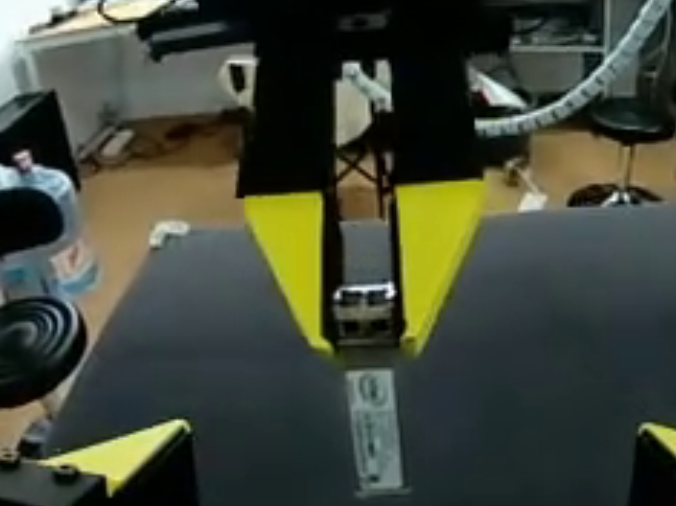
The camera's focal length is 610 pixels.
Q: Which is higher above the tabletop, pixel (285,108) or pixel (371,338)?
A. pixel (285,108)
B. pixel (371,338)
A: A
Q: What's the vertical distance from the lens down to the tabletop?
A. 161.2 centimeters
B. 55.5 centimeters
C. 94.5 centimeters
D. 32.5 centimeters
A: D
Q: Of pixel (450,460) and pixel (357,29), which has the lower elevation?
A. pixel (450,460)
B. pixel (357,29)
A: A
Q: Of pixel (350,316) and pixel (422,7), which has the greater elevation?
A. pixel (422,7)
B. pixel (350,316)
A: A
